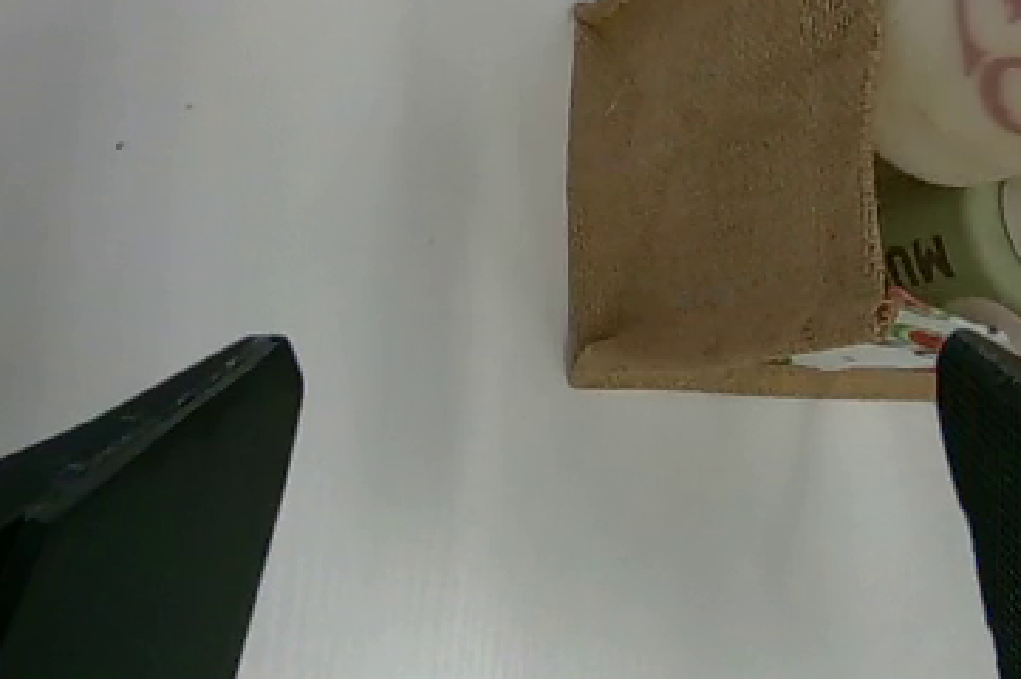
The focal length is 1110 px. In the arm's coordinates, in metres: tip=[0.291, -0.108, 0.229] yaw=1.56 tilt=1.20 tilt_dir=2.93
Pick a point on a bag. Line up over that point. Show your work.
Bag: at (728, 273)
Where the gripper would land: (294, 460)
Error right in the picture: about 0.096 m
Error up in the picture: about 0.048 m
Picture right, in the arm's axes = (cos(yaw), sin(yaw)) = (cos(1.56), sin(1.56)) = (0.011, 1.000)
Picture up, in the arm's axes = (-sin(yaw), cos(yaw)) = (-1.000, 0.011)
Move = error right * picture right + error up * picture up = 0.096 * (0.011, 1.000) + 0.048 * (-1.000, 0.011) = (-0.047, 0.097) m
Goal = tip + move = (0.291, -0.108) + (-0.047, 0.097) = (0.244, -0.011) m
Length of the move = sqrt((-0.047)^2 + 0.097^2) = 0.108 m
Already lined up (within 0.02 m)? 0.108 >= 0.02, so no
